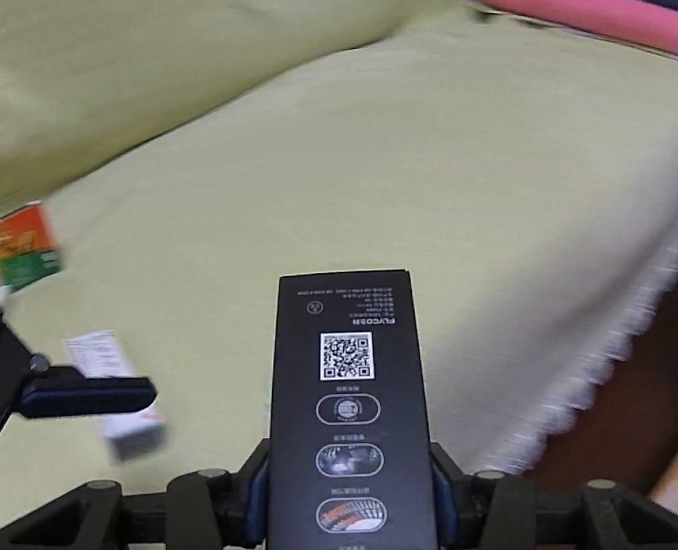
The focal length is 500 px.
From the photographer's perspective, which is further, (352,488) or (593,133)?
(593,133)

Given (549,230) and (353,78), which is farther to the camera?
(353,78)

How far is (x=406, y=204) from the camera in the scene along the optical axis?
42.2cm

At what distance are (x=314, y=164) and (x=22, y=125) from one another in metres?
0.433

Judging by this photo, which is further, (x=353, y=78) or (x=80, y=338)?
(x=353, y=78)

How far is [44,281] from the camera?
493 mm

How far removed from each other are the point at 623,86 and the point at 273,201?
0.479m

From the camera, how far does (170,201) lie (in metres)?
0.532

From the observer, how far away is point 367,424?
0.107m

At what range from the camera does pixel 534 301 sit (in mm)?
378

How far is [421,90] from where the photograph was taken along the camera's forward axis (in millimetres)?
619

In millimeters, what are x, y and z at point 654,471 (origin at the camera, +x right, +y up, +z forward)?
(436, -259, 562)

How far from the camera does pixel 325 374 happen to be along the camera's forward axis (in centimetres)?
11.7

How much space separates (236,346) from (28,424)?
175mm

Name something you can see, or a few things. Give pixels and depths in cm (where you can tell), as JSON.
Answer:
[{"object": "green sofa cover", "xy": [361, 165], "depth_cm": 48.7}, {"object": "black box", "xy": [355, 437], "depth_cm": 10.6}, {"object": "small white carton", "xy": [134, 423]}]

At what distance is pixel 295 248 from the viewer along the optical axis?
40.5cm

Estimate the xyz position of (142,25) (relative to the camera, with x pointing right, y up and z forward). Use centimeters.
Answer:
(-28.2, 36.6, 63.3)

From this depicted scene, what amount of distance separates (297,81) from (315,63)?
87 mm
